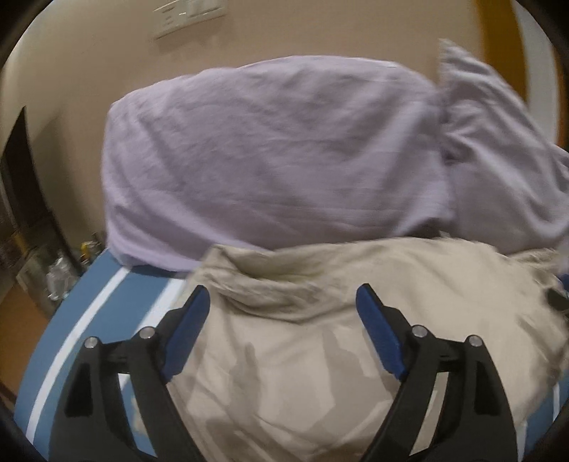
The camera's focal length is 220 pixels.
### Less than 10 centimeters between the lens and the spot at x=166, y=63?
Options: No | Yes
No

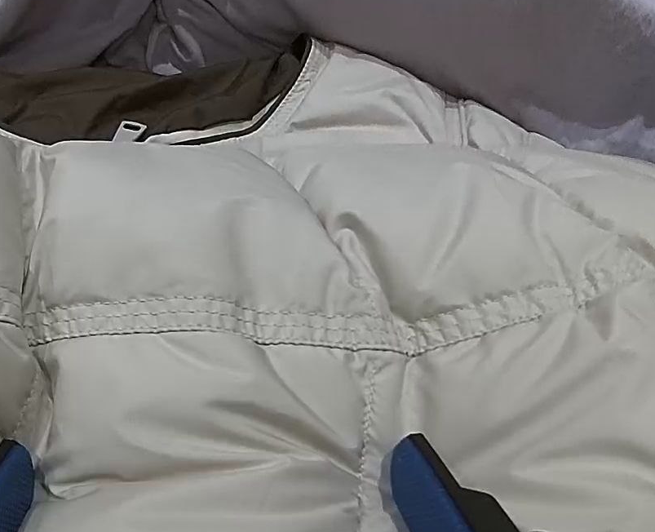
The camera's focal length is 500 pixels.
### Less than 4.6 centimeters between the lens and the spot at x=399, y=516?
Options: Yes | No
No

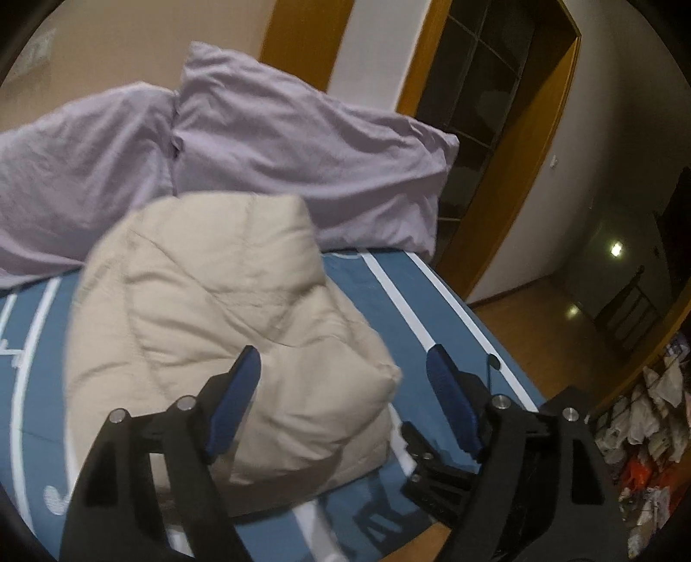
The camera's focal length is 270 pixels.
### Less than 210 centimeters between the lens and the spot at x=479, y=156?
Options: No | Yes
Yes

